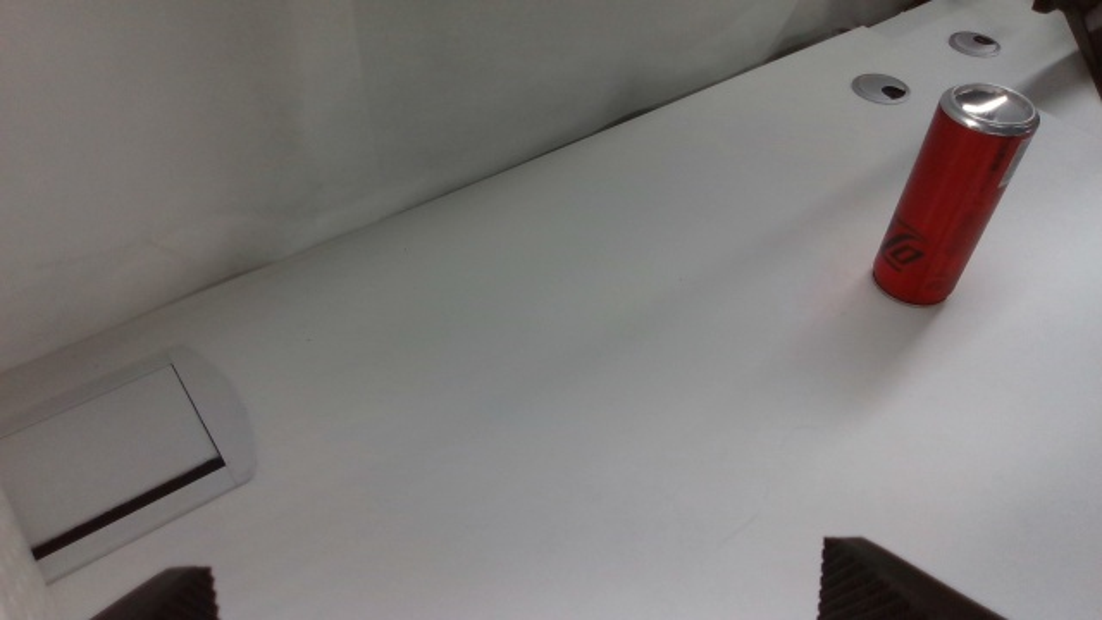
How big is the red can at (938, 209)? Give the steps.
True size ~ 13.5 cm
Endpoints: (894, 297), (1001, 88)
Apparent size = sqrt((1001 - 894)**2 + (297 - 88)**2) = 235 px
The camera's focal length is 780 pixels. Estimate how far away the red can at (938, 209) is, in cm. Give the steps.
Distance from the camera = focal length * true size / apparent size = 780 * 13.5 / 235 = 44.8 cm
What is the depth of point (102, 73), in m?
0.390
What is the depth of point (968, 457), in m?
0.425
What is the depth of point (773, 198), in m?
0.556
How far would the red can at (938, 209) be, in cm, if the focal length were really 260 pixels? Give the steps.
Distance from the camera = focal length * true size / apparent size = 260 * 13.5 / 235 = 14.9 cm
